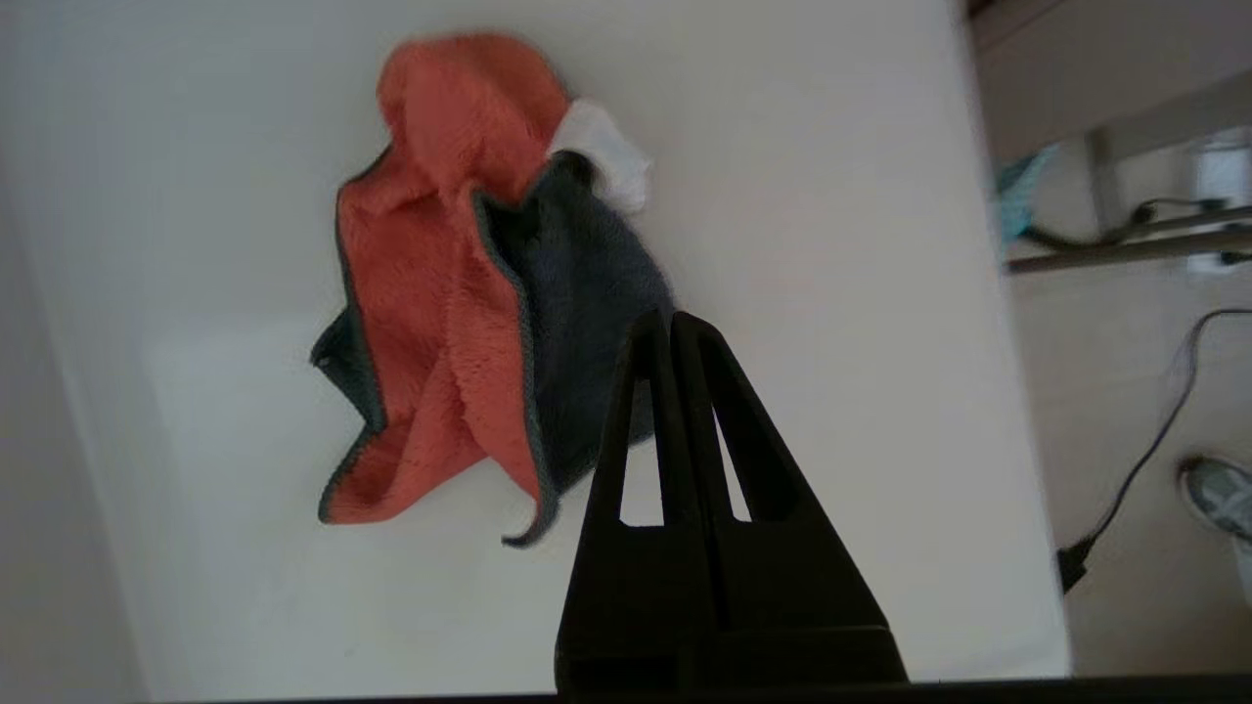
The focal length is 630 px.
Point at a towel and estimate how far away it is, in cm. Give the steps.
Position in the image: (459, 292)
Edges: (471, 465), (539, 51)
Span in the image = √((539 - 471)² + (465 - 51)²) = 420 px
True span ≈ 16.0 cm
Depth = focal length × true span / span in the image = 630 × 16.0 / 420 = 24.0 cm
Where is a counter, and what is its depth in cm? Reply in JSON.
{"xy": [832, 292], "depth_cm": 26.1}
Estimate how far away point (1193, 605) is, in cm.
118.1
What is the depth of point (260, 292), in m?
0.243
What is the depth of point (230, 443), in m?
0.245
